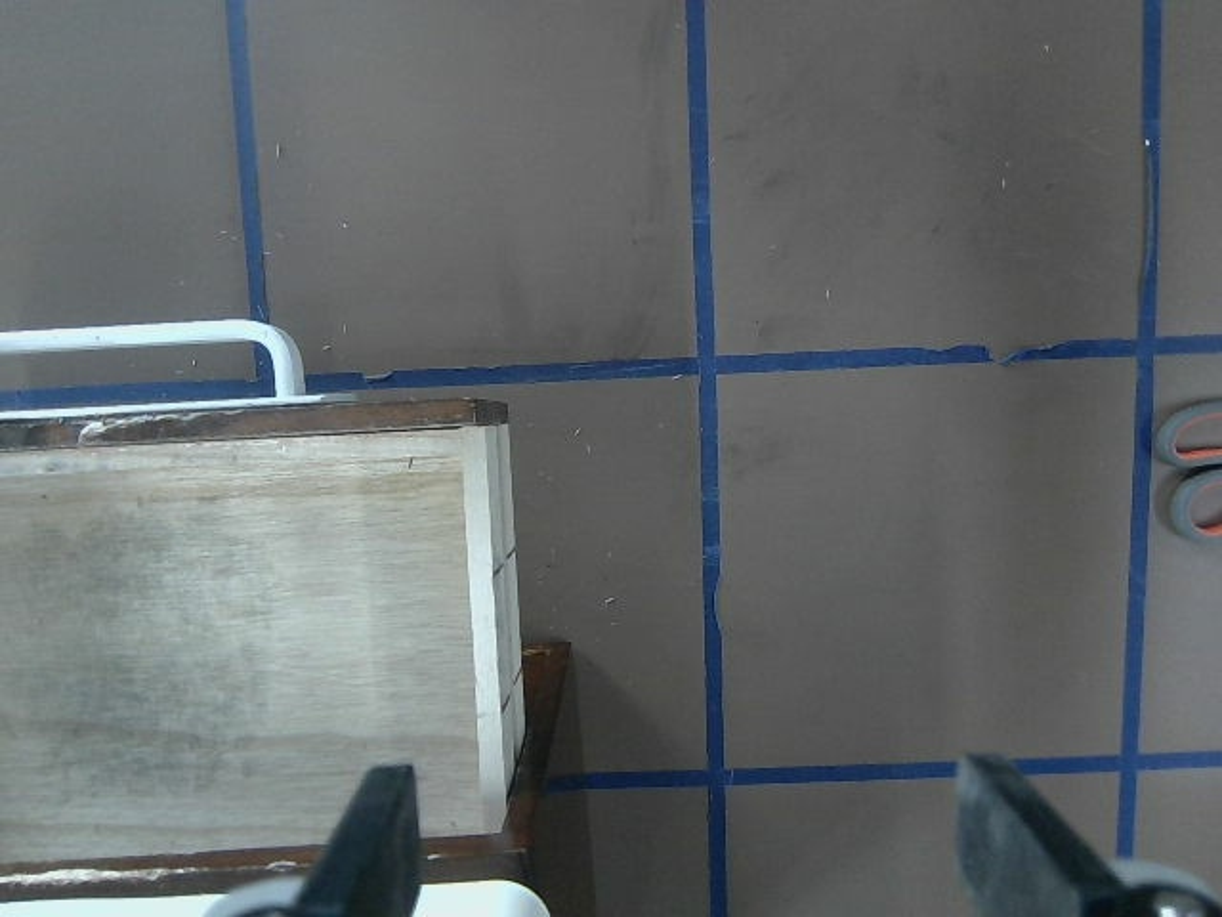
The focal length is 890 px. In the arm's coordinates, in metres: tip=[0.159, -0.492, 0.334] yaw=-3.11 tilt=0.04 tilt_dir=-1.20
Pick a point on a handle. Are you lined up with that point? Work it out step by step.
Handle: pixel (226, 329)
Going straight down, the gripper lands at: (650, 524)
Gap right in the image ≈ -0.162 m
Gap up in the image ≈ 0.101 m
Image right, in the arm's axes = (cos(yaw), sin(yaw)) = (cos(-3.11), sin(-3.11)) = (-1.000, -0.032)
Image up, in the arm's axes = (-sin(yaw), cos(yaw)) = (0.032, -1.000)
Move = gap right · image right + gap up · image up = -0.162 · (-1.000, -0.032) + 0.101 · (0.032, -1.000) = (0.165, -0.096) m
Target = tip + move = (0.159, -0.492) + (0.165, -0.096) = (0.324, -0.588) m
Distance to move = √(0.165² + (-0.096)²) = 0.191 m
Lined up (within 0.02 m)? 0.191 ≥ 0.02, so no
